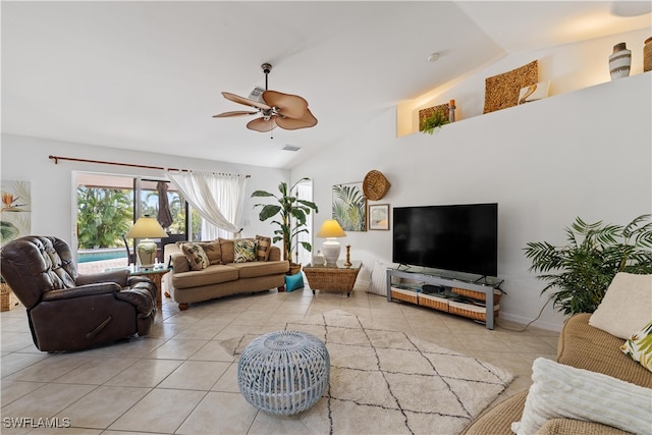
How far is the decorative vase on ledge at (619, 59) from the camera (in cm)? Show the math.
Edge pixels: (619, 42), (619, 78)
Actual size ≈ 34.2 cm
Size in the image = 78 - 42 = 36 px
Focal length ≈ 280 px
Depth = focal length × actual size / size in the image = 280 × 34.2 / 36 = 266.0 cm
